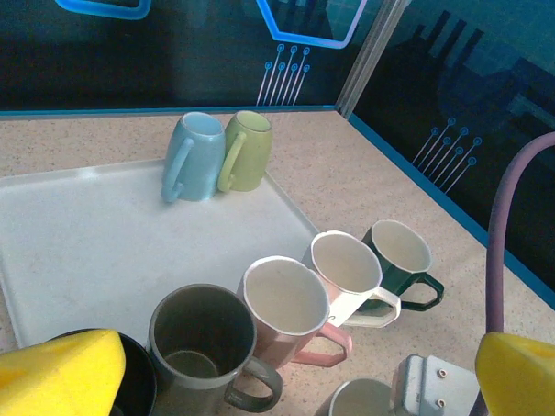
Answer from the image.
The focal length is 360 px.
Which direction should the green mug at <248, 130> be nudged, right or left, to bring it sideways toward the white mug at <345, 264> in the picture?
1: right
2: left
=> 1
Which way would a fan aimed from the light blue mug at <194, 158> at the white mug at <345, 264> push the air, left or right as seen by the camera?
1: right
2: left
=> 1
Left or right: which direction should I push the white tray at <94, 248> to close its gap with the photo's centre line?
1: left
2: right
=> 2
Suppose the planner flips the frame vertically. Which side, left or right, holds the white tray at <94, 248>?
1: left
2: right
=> 1
